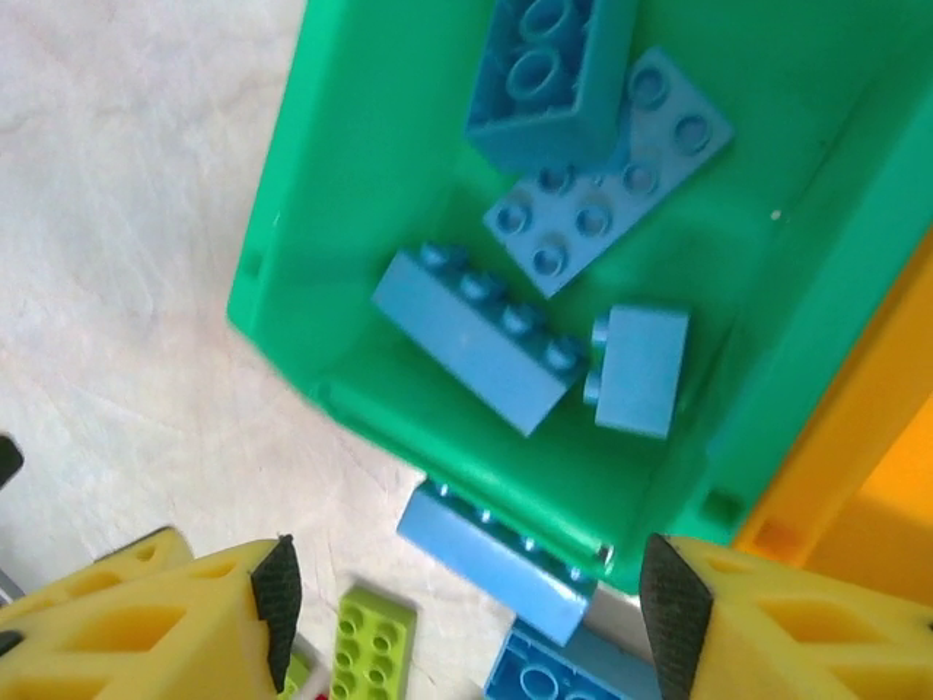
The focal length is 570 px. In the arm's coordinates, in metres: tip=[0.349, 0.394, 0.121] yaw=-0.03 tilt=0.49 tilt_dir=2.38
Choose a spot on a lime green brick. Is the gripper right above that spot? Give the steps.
Lime green brick: pixel (373, 626)
Going straight down, the gripper lands at: (583, 419)
Offset right in the picture: about -0.082 m
Offset up in the picture: about -0.093 m
Picture right, in the arm's axes = (cos(yaw), sin(yaw)) = (cos(-0.03), sin(-0.03)) = (1.000, -0.030)
Picture up, in the arm's axes = (-sin(yaw), cos(yaw)) = (0.030, 1.000)
Move = offset right * picture right + offset up * picture up = -0.082 * (1.000, -0.030) + (-0.093) * (0.030, 1.000) = (-0.085, -0.091) m
Goal = tip + move = (0.349, 0.394) + (-0.085, -0.091) = (0.264, 0.303) m
Distance to move = sqrt((-0.085)^2 + (-0.091)^2) = 0.125 m
Lined up (within 0.02 m)? 0.125 >= 0.02, so no
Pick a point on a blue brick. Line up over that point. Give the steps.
Blue brick: pixel (490, 341)
Going straight down, the gripper lands at: (583, 419)
Offset right in the picture: about -0.021 m
Offset up in the picture: about 0.028 m
Picture right, in the arm's axes = (cos(yaw), sin(yaw)) = (cos(-0.03), sin(-0.03)) = (1.000, -0.030)
Picture up, in the arm's axes = (-sin(yaw), cos(yaw)) = (0.030, 1.000)
Move = offset right * picture right + offset up * picture up = -0.021 * (1.000, -0.030) + 0.028 * (0.030, 1.000) = (-0.020, 0.029) m
Goal = tip + move = (0.349, 0.394) + (-0.020, 0.029) = (0.329, 0.423) m
Distance to move = sqrt((-0.020)^2 + 0.029^2) = 0.035 m
Already lined up (within 0.02 m)? 0.035 >= 0.02, so no
